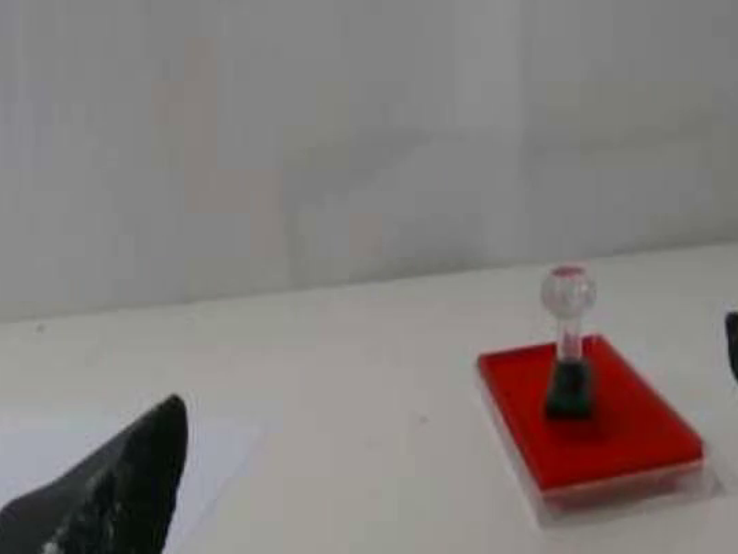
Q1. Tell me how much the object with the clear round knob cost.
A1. I can't tell its price from the photo.

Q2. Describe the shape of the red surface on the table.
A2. It is a flat rectangle.

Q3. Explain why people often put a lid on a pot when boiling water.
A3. A lid traps heat, so the water boils faster.

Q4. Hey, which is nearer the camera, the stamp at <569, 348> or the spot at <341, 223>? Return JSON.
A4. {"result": "stamp at <569, 348>"}

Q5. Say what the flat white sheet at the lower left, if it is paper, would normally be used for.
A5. writing or drawing on

